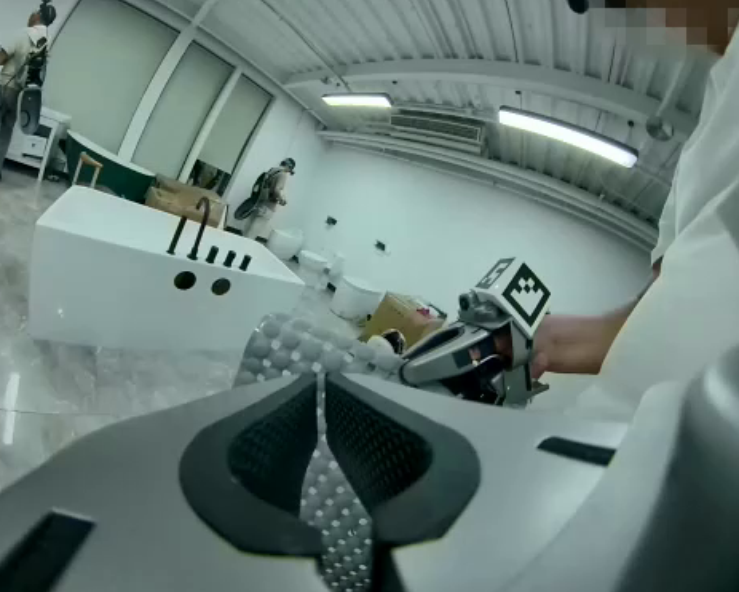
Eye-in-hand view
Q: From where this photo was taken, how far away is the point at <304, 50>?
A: Around 204.8 centimetres
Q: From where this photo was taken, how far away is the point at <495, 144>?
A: Around 257.1 centimetres
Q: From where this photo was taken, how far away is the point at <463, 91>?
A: Around 194.7 centimetres
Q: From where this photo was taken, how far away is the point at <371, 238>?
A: Around 364.7 centimetres
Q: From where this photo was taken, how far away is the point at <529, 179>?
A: Around 231.2 centimetres
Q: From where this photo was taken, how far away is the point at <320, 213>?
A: Around 416.3 centimetres
